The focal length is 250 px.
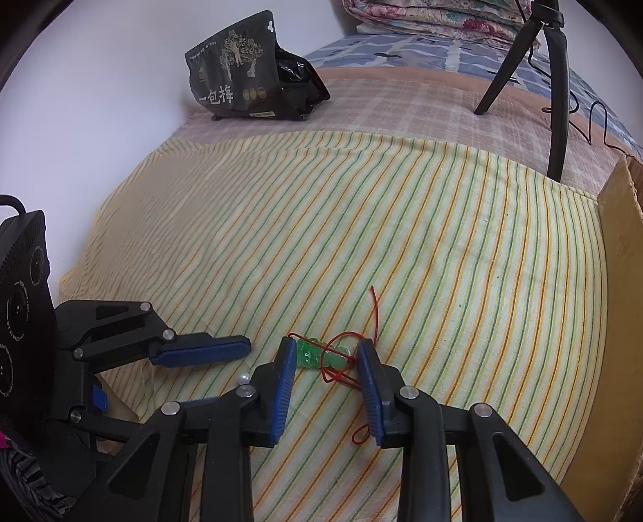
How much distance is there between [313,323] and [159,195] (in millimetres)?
265

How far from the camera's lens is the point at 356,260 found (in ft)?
0.485

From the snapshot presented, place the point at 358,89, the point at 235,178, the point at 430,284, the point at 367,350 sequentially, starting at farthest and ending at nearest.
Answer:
1. the point at 358,89
2. the point at 235,178
3. the point at 430,284
4. the point at 367,350

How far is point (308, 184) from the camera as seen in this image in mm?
193

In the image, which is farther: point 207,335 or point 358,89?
point 358,89

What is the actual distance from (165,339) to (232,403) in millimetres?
73

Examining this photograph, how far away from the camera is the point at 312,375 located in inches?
4.68

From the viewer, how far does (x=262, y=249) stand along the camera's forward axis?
172 millimetres

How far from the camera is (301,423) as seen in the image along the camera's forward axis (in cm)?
10.7

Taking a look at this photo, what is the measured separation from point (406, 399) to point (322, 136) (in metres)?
0.226

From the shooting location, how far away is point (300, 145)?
226 millimetres

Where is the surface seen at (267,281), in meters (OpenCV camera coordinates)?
(-0.034, 0.013, 0.157)

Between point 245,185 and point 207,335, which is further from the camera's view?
point 245,185

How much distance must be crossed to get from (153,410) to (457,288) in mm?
217

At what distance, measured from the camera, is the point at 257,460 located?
0.327 ft

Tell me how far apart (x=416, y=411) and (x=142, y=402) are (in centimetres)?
19.1

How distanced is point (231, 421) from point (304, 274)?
101 mm

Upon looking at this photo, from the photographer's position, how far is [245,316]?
0.148 meters

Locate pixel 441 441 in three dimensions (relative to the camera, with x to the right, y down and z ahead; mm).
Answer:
(33, 49, 51)

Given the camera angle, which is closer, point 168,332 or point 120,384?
point 168,332

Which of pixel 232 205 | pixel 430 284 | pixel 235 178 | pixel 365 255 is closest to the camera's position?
pixel 430 284

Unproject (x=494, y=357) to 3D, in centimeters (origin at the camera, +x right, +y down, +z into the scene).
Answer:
(8.7, 4.6, 9.7)

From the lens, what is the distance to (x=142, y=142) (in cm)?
35.3
